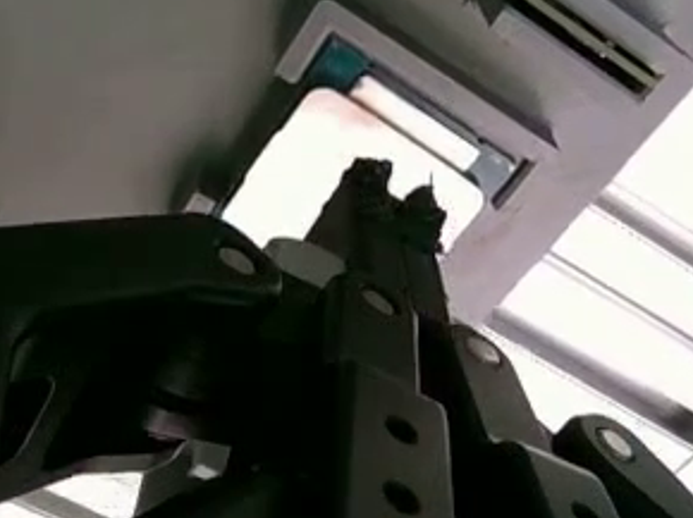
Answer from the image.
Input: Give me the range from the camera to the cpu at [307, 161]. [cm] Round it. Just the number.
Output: 19
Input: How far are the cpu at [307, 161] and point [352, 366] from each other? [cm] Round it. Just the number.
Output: 10
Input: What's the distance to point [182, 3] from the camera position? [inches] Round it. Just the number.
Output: 7
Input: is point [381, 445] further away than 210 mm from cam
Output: No
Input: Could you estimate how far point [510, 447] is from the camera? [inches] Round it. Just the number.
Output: 4
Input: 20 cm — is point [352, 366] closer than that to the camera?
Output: Yes
